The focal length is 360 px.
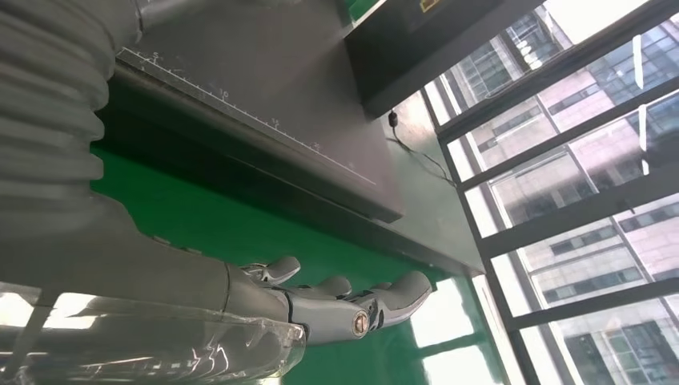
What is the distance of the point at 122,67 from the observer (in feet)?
0.771

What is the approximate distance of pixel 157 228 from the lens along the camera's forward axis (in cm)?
31.9

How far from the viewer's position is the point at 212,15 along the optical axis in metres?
0.336

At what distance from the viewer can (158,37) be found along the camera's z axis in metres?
0.269
